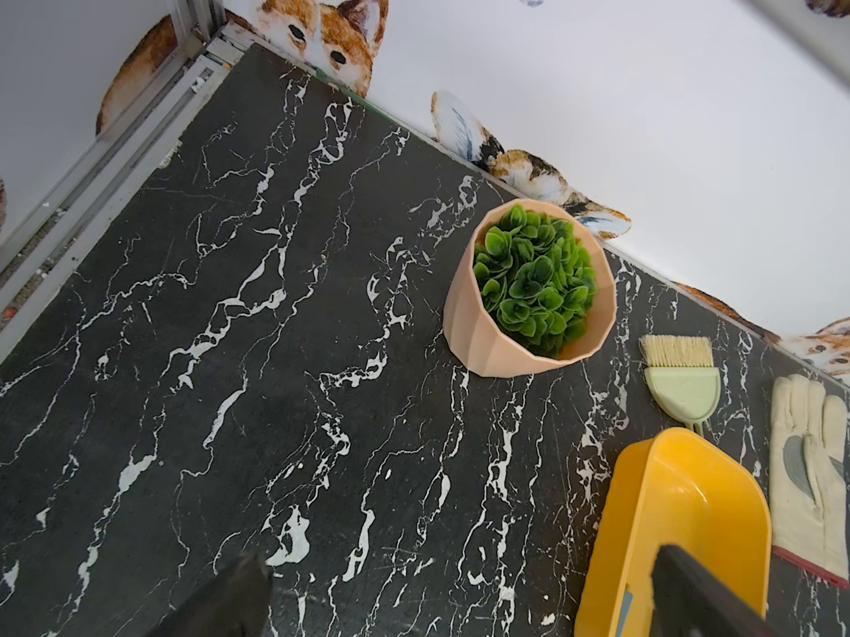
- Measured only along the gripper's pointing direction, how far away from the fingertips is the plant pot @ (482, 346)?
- 22.7 centimetres.
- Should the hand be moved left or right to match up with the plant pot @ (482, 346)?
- Right.
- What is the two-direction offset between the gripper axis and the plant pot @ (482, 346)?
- 1.4 centimetres right and 6.0 centimetres down.
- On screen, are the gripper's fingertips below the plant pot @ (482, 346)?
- Yes.
